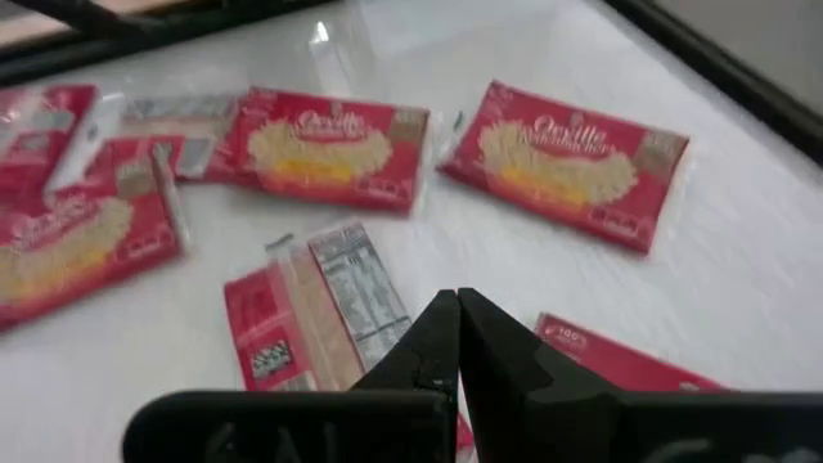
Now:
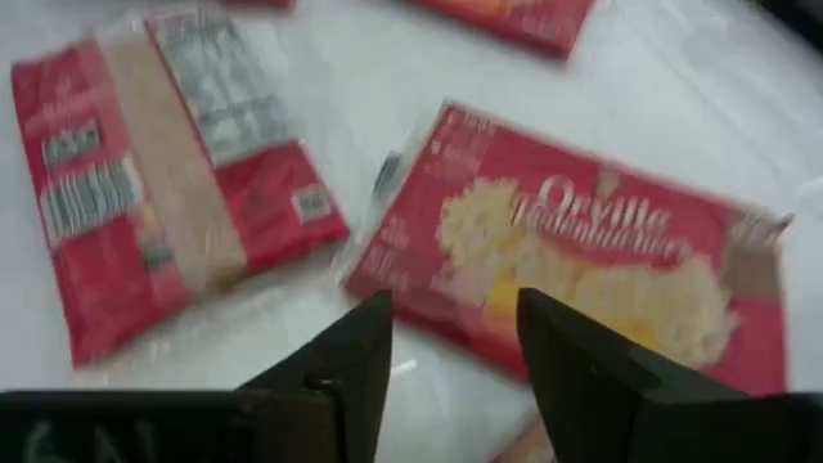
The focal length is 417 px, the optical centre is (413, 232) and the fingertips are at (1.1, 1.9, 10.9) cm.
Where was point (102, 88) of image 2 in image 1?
[284, 307]
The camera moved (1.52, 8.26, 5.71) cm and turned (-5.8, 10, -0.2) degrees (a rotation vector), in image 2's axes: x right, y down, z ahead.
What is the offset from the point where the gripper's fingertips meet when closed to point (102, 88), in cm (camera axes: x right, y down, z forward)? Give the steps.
In image 1: (284, 307)
Lens distortion: small
With the camera's turn undone = (284, 307) rotated by (5.8, -10, 0.2) degrees = (201, 267)
Parallax in y = 267 - 88 = 179 px
Pixels from centre = 267 - 232 = 35 px
Depth = (focal length × move down - pixels from centre × move ahead) / parallax = (417 × 8.26 - 35 × 5.71) / 179 = (3444.42 - 199.85) / 179 = 3244.57 / 179 = 18.1 cm
Right of the camera ≈ -13.7 cm
Down from the camera ≈ -6.4 cm
From the fingertips = (right, down, depth) - fingertips = (-13.7, -6.4, 18.1) - (1.1, 1.9, 10.9) = (-14.8, -8.3, 7.2) cm
If I closed now, would that point be between the fingertips? no
